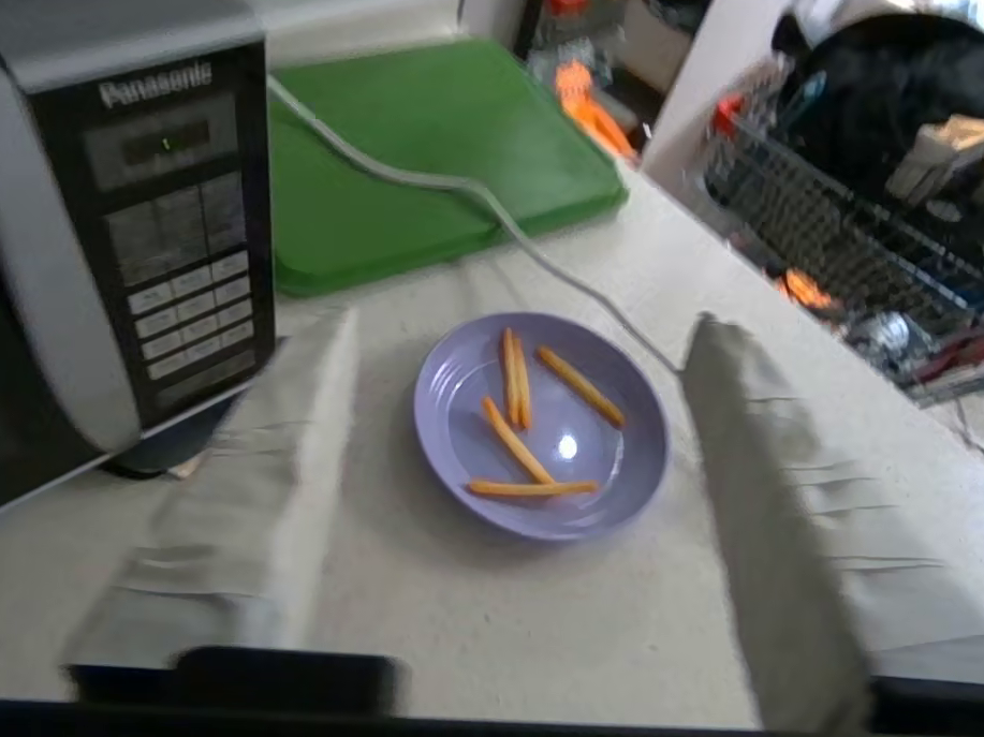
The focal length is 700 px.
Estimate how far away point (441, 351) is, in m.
0.554
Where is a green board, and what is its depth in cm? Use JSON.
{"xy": [440, 106], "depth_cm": 74.1}
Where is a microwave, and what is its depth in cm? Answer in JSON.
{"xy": [20, 310], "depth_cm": 30.4}
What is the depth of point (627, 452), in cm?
55.3
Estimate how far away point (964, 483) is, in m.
0.610
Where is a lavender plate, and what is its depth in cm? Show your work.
Location: (584, 450)
Endpoints: (419, 377), (662, 475)
Size in the image = sqrt((662 - 419)^2 + (475 - 377)^2) = 262 px
Real size ≈ 20.1 cm
Distance = focal length * real size / size in the image = 700 * 20.1 / 262 = 53.7 cm
